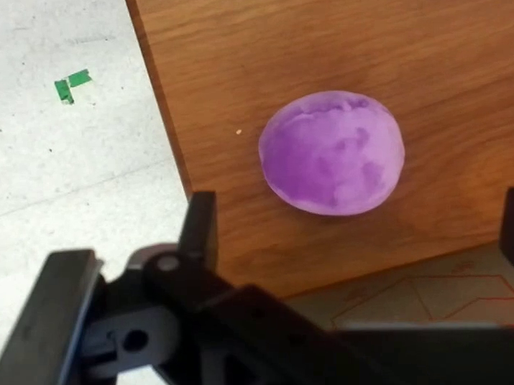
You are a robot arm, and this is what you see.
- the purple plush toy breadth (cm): 6.7
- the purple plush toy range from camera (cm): 23.3
